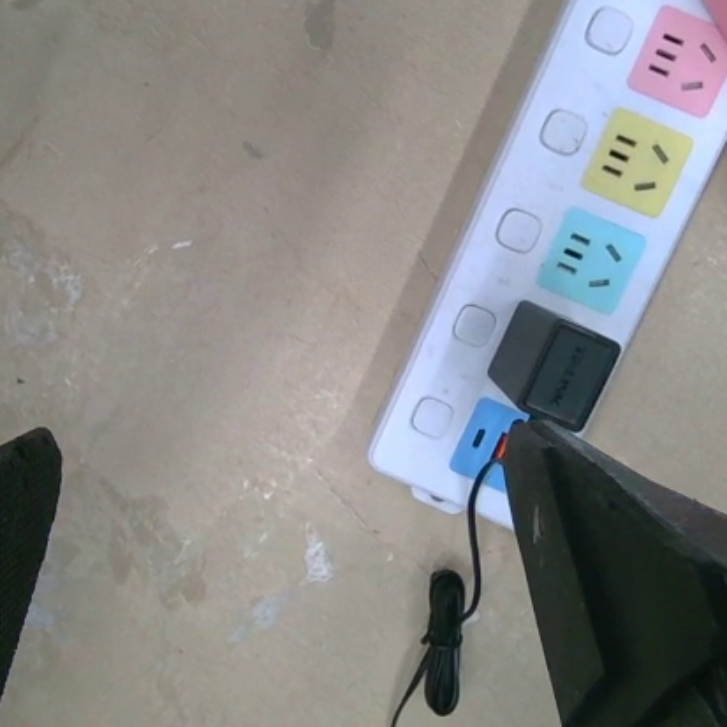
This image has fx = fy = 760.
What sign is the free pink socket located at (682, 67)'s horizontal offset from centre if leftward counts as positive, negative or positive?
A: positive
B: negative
B

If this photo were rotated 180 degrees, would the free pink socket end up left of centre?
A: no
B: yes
B

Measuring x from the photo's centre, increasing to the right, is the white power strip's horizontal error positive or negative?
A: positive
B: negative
A

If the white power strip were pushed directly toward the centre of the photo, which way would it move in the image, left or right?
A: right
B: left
B

